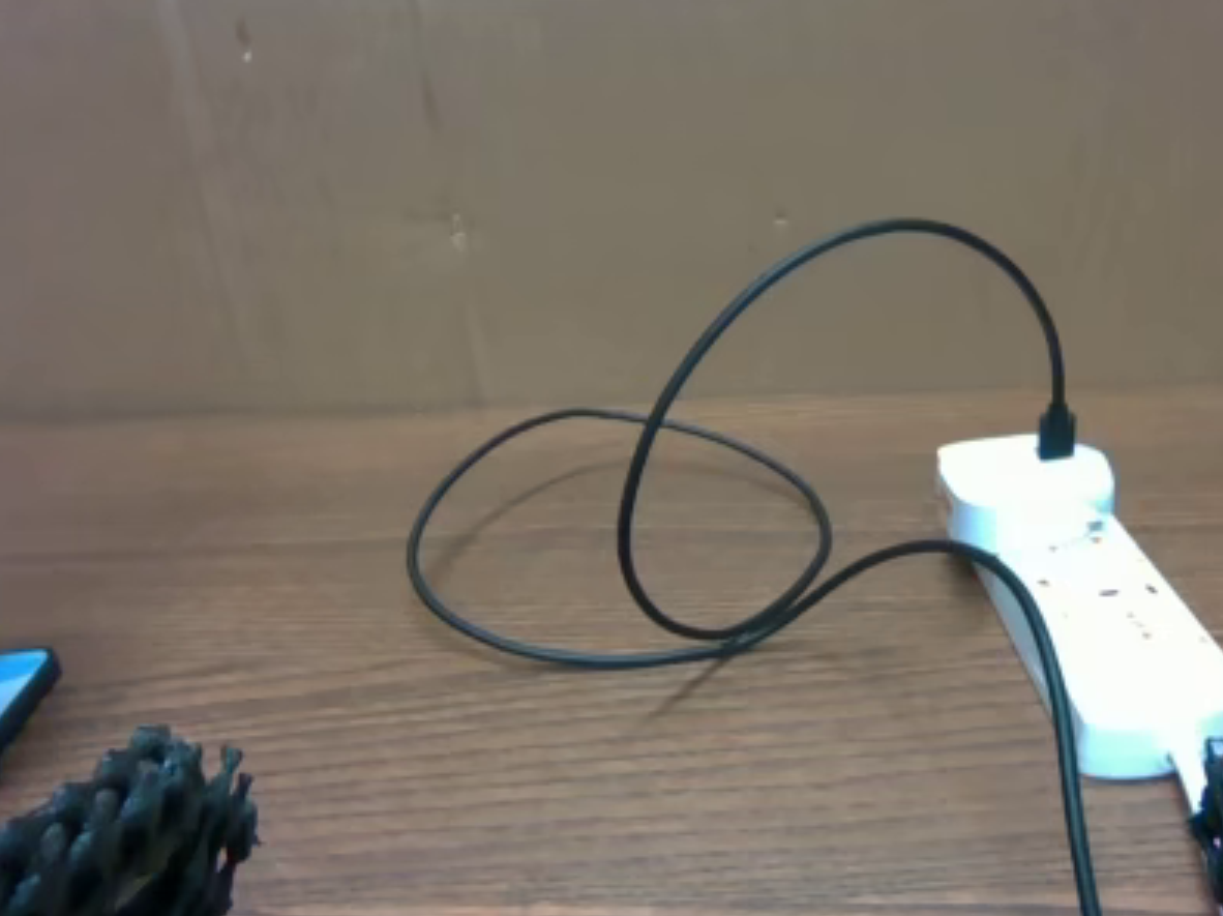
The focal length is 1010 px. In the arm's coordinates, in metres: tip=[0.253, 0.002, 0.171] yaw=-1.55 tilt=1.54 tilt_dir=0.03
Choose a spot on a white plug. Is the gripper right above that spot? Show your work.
White plug: pixel (1165, 700)
Where the gripper would land: below the picture
Offset right in the picture ≈ 0.131 m
Offset up in the picture ≈ 0.187 m
Picture right, in the arm's axes = (cos(yaw), sin(yaw)) = (cos(-1.55), sin(-1.55)) = (0.021, -1.000)
Picture up, in the arm's axes = (-sin(yaw), cos(yaw)) = (1.000, 0.021)
Move = offset right × picture right + offset up × picture up = 0.131 × (0.021, -1.000) + 0.187 × (1.000, 0.021) = (0.190, -0.127) m
Target = tip + move = (0.253, 0.002) + (0.190, -0.127) = (0.443, -0.125) m
Length of the move = √(0.190² + (-0.127)²) = 0.229 m
Lined up (within 0.02 m)? 0.229 ≥ 0.02, so no
